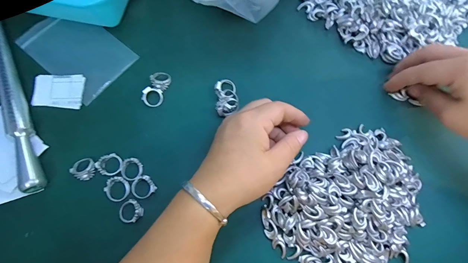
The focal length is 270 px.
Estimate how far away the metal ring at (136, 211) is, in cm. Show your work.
Edge pixels: (119, 211), (143, 211)
Physical size ≈ 2.4 cm
Apparent size = 143 - 119 = 24 px
Depth = focal length * physical size / apparent size = 270 * 2.4 / 24 = 27.0 cm
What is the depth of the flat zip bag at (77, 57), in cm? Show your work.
Edge pixels: (37, 22), (109, 85)
Physical size ≈ 11.0 cm
Apparent size = sqrt((109 - 37)^2 + (85 - 22)^2) = 96 px
Depth = focal length * physical size / apparent size = 270 * 11.0 / 96 = 30.9 cm
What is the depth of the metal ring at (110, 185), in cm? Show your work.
Edge pixels: (103, 189), (130, 189)
Physical size ≈ 2.6 cm
Apparent size = 130 - 103 = 27 px
Depth = focal length * physical size / apparent size = 270 * 2.6 / 27 = 26.0 cm
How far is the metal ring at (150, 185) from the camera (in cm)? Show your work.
Edge pixels: (132, 194), (152, 181)
Physical size ≈ 2.4 cm
Apparent size = sqrt((152 - 132)^2 + (194 - 181)^2) = 24 px
Depth = focal length * physical size / apparent size = 270 * 2.4 / 24 = 27.0 cm
